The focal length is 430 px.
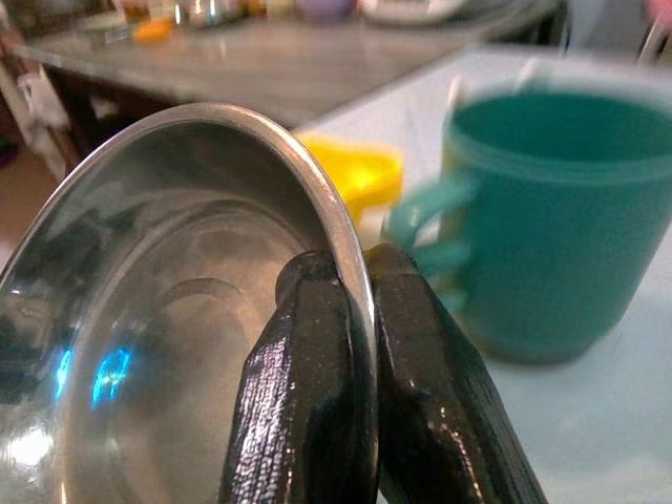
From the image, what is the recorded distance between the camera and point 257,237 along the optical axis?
0.451 feet

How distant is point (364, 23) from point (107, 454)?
824 mm

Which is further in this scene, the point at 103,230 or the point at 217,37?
the point at 217,37

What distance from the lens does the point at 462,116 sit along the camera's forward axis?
0.516ft

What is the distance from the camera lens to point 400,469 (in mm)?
60

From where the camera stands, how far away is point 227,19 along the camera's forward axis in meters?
0.940

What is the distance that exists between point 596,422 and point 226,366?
0.132 metres

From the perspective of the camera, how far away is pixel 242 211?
0.462ft

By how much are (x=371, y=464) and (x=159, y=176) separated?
11.7cm

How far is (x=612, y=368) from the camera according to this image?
0.169 meters

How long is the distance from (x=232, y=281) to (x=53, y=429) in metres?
0.085

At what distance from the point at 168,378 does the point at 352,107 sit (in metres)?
0.359

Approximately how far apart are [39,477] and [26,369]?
3.6 cm

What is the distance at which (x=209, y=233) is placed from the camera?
15.0 centimetres

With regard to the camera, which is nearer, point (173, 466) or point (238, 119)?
point (238, 119)

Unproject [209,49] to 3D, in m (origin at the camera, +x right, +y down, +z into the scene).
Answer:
(-0.239, -0.370, 0.802)

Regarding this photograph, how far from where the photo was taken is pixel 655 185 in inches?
4.35

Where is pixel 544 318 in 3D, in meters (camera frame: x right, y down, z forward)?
(0.070, 0.024, 0.143)

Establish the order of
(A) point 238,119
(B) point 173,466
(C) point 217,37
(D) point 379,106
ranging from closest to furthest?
(A) point 238,119 < (B) point 173,466 < (D) point 379,106 < (C) point 217,37

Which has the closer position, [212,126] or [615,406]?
[212,126]

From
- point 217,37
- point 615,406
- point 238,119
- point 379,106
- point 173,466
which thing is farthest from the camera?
point 217,37

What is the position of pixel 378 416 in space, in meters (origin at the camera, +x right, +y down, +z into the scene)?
(0.006, 0.026, 0.064)

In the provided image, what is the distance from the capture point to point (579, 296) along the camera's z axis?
0.134 m
